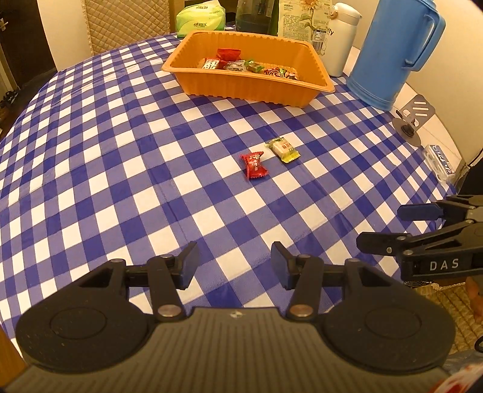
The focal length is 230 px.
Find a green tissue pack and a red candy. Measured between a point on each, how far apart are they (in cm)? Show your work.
Green tissue pack: at (200, 18), depth: about 46.4 cm
Red candy: at (253, 165), depth: about 26.9 cm
Offset across the image: about 44.4 cm
Depth offset = 46.4 - 26.9 = 19.5 cm
Total distance = sqrt(offset across the image^2 + depth offset^2) = sqrt(44.4^2 + 19.5^2) = 48.5 cm
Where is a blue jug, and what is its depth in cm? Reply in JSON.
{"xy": [395, 51], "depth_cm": 29.2}
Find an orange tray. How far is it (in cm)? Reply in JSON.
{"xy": [241, 88], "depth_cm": 33.4}
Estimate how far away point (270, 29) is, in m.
0.449
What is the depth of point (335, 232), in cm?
24.9
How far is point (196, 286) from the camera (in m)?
0.207
